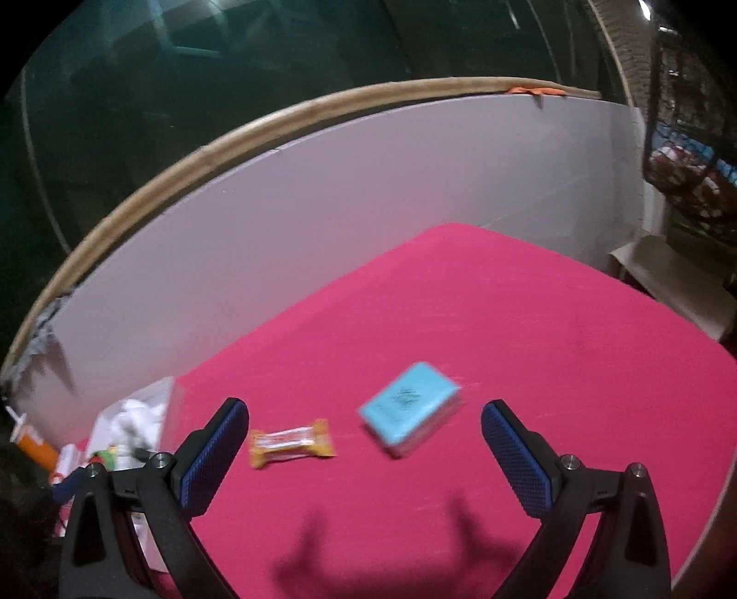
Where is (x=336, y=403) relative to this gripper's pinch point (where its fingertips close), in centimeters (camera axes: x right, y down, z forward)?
(-3.0, 5.2, 15.4)

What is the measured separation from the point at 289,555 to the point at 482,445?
0.184 m

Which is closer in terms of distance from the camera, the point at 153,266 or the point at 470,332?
the point at 470,332

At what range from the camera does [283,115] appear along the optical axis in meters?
0.363

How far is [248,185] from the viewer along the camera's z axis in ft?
1.188

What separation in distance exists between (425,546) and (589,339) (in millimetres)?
240

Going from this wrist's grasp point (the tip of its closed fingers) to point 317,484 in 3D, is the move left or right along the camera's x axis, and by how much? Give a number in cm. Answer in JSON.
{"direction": "left", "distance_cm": 4.2}

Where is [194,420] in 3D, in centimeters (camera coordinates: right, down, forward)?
(-24.0, 14.4, 33.2)

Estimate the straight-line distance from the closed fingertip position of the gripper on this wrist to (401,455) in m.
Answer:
0.113

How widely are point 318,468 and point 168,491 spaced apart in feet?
0.651

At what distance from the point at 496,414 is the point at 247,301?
424mm

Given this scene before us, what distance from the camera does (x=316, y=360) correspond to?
34.8 centimetres

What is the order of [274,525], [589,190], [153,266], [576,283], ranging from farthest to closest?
[589,190] → [153,266] → [576,283] → [274,525]

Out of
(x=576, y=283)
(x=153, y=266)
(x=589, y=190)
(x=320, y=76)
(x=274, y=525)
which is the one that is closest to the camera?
(x=274, y=525)

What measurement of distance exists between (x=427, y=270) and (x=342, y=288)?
0.461 ft

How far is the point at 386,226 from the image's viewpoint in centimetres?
48.2

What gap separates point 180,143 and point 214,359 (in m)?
0.460

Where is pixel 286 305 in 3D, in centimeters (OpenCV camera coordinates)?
(-13.2, -2.2, 46.8)

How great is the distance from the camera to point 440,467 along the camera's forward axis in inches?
7.70

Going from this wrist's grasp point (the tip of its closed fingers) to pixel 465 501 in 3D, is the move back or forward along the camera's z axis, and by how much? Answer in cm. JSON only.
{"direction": "forward", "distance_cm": 3.8}

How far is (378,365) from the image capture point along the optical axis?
30.4 centimetres

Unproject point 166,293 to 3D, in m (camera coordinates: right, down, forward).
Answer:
(-0.315, -0.040, 0.371)

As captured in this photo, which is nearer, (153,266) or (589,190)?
(153,266)

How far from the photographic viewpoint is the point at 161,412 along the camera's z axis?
0.366 metres

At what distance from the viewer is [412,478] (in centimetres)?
19.6

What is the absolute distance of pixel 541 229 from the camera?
2.176 ft

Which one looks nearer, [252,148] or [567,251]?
[252,148]
